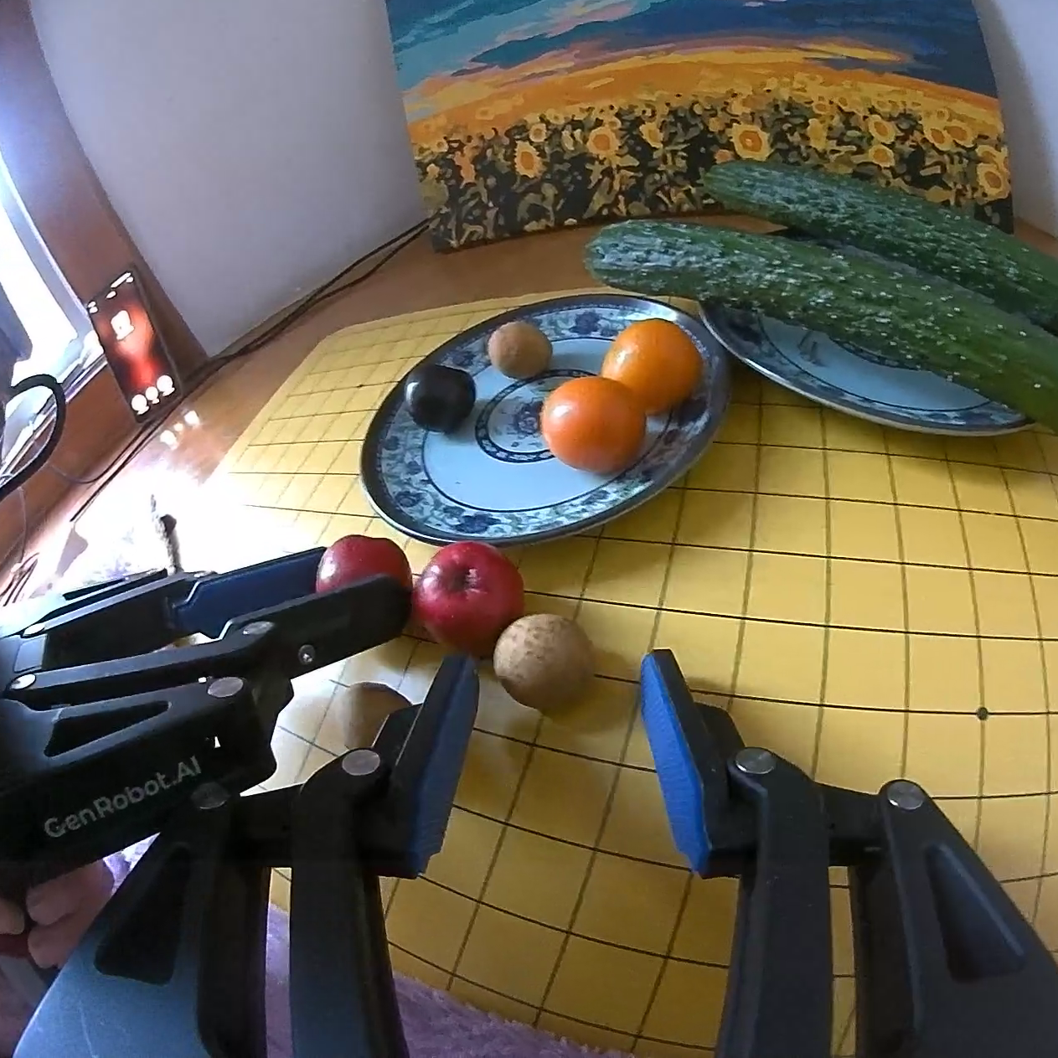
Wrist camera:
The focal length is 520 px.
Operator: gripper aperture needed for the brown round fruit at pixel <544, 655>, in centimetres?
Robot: 2.4
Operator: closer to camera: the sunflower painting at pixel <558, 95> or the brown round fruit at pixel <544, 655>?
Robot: brown round fruit
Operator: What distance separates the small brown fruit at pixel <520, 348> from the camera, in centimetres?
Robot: 20.3
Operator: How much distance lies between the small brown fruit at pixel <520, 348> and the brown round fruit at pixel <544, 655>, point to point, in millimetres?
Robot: 134
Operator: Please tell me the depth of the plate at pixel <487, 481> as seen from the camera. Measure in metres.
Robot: 0.184
